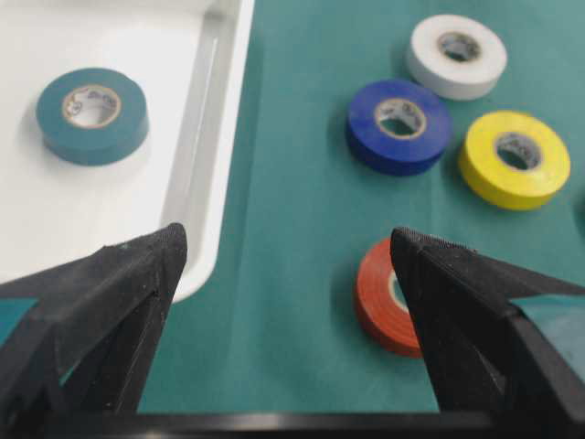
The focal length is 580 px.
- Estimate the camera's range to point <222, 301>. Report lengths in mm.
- 345mm
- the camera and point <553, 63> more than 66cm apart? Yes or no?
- No
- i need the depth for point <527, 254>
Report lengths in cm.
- 38.4cm
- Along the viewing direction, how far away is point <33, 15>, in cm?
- 44.5cm
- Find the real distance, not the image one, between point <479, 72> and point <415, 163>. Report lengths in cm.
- 10.5cm
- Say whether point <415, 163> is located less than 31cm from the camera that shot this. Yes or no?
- No
